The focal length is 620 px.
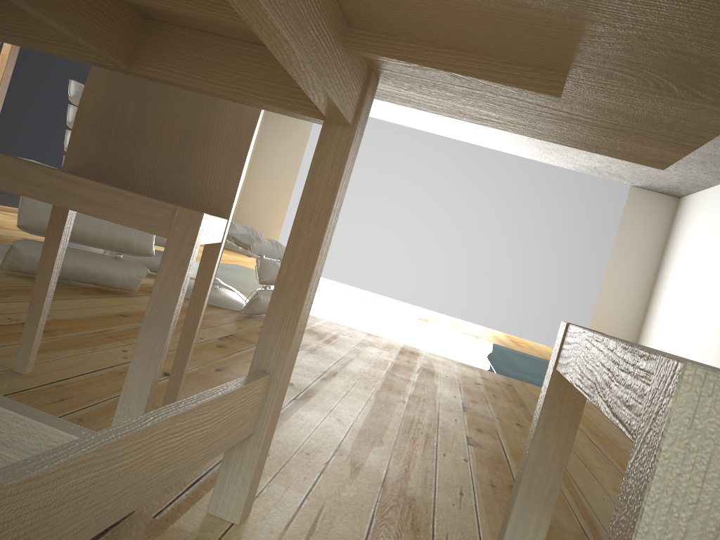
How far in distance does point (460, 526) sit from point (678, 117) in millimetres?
840

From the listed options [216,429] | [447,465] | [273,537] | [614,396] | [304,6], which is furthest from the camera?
[447,465]

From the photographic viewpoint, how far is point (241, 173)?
1.29m

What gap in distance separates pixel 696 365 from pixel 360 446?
1305 millimetres

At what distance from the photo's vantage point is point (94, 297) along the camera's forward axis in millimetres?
2411

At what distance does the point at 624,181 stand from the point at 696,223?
46.2 inches

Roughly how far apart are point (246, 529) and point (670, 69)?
32.9 inches

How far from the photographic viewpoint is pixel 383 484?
4.27ft

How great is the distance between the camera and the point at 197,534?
0.88 meters

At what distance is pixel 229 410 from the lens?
0.80m

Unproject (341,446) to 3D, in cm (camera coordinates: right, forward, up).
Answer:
(-4, 147, -46)

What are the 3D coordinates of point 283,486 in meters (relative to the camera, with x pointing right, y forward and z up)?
(-0.14, 1.14, -0.43)

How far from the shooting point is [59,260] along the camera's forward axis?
4.31ft

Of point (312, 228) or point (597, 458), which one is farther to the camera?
point (597, 458)

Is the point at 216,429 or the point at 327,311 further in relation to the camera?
the point at 327,311

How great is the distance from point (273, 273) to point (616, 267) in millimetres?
6753

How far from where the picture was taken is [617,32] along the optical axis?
60 cm

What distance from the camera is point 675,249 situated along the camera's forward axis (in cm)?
807

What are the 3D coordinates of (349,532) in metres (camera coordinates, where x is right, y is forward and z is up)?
(-0.02, 1.03, -0.47)

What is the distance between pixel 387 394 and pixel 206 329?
75 centimetres

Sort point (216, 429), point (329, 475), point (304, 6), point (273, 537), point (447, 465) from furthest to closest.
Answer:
point (447, 465) → point (329, 475) → point (273, 537) → point (216, 429) → point (304, 6)

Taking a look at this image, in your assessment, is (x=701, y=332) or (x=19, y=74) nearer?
(x=19, y=74)

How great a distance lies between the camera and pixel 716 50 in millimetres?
578
